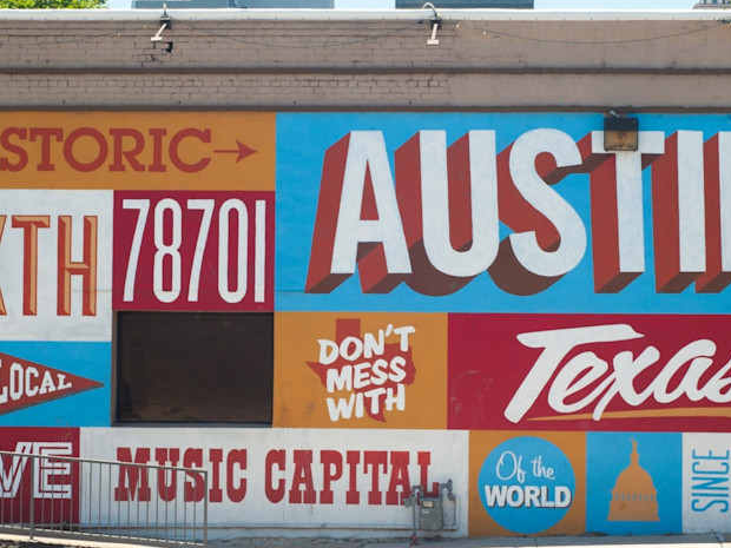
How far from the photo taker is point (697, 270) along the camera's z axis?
1552 centimetres

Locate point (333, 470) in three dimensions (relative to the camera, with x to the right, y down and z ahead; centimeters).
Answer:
(-39, 234, 1571)

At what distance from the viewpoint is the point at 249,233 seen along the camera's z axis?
15.8 meters

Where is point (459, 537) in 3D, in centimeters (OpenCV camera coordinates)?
(111, 312, 1561)

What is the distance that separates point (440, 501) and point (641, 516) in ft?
7.83

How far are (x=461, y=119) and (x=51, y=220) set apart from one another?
5.10 m

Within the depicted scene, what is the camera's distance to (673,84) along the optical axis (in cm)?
1559

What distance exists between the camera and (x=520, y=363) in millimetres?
15630

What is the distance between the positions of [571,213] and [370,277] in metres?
2.49

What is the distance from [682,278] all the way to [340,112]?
14.8ft

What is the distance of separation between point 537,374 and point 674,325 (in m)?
1.72

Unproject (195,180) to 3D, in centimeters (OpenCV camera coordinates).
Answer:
(-205, -112, 1586)

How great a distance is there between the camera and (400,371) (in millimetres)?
15705

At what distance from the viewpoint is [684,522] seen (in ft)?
50.9

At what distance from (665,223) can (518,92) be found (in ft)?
7.65

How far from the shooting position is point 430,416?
15.7 meters

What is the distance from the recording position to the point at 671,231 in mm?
15543

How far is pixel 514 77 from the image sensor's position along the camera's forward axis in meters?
15.7
